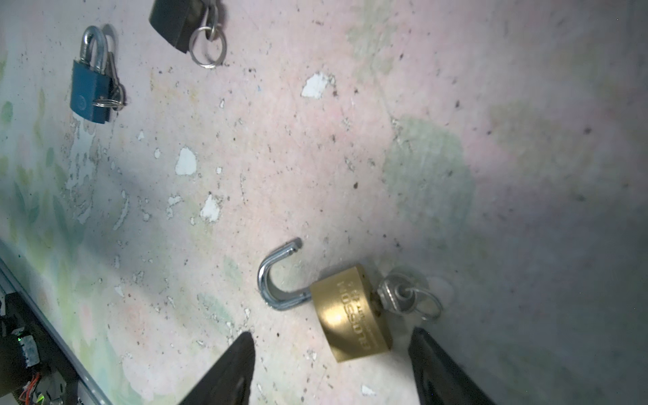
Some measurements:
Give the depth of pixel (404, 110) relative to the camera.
92 mm.

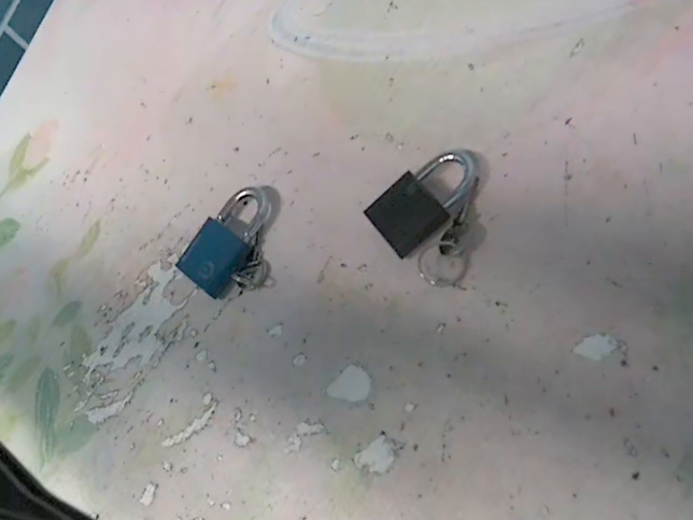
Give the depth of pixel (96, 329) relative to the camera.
451 mm.

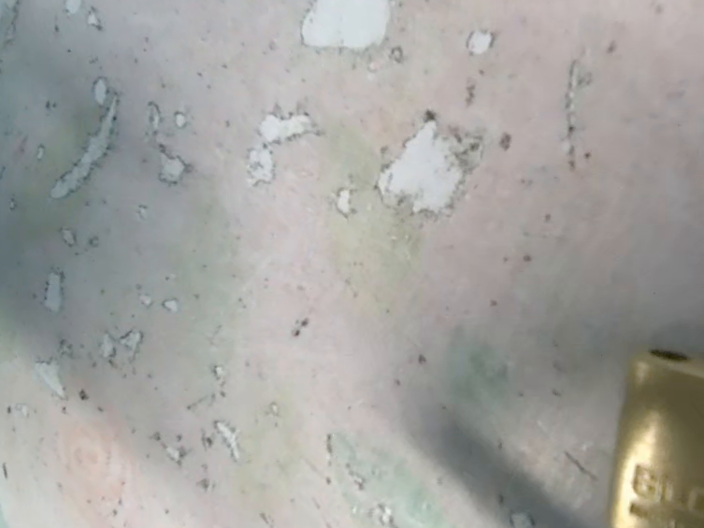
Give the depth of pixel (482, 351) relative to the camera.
115 mm.

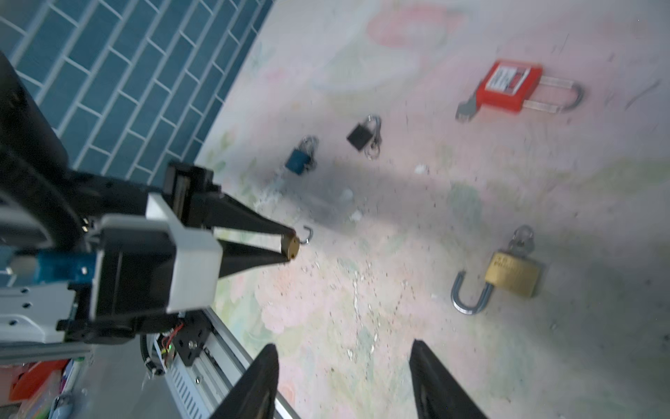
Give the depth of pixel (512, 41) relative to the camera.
274 mm.

